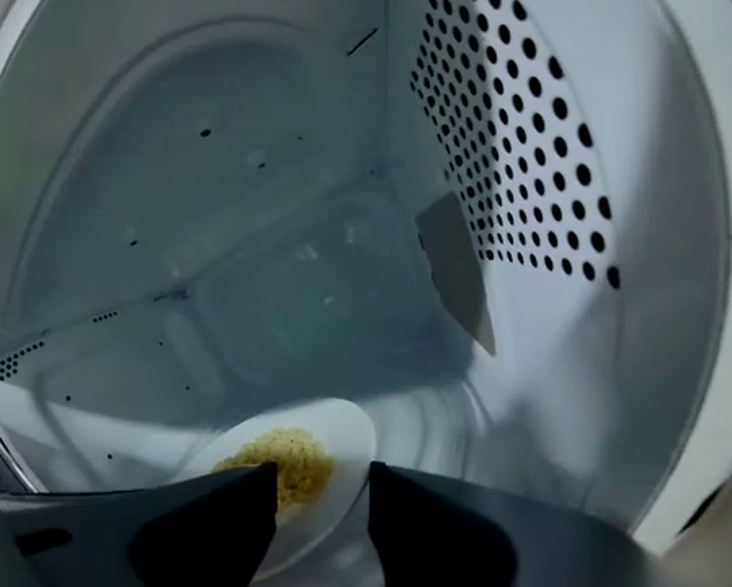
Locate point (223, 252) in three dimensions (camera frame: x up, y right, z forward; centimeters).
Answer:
(5.1, -15.7, 25.1)

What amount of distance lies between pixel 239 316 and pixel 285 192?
6.64 inches

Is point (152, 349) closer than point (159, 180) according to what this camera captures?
No

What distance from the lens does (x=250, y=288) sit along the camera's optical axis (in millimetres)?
280

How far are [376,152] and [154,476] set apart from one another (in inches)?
13.21

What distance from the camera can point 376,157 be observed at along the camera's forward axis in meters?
0.191

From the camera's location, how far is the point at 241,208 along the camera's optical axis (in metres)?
0.196

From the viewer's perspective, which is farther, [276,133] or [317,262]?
[317,262]

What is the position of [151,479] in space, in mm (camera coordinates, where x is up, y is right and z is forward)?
(-161, -190, 129)

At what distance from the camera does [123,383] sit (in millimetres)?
163

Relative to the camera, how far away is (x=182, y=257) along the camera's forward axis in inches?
8.25

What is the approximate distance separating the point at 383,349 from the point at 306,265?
12.8cm

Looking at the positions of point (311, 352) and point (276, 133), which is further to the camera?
point (311, 352)

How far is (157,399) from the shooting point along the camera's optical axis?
19.4cm

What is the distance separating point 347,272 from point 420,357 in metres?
0.119

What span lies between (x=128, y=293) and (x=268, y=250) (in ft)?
0.513

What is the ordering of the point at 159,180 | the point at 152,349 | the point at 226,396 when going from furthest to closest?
the point at 226,396, the point at 152,349, the point at 159,180

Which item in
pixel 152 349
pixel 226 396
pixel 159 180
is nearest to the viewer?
pixel 159 180

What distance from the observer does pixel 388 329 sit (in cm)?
27.9

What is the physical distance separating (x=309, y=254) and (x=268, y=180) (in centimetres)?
10.4

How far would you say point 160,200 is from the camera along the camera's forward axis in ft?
0.418

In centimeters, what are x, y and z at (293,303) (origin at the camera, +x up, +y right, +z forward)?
(-1.0, -8.5, 28.3)

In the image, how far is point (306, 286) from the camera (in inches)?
10.96
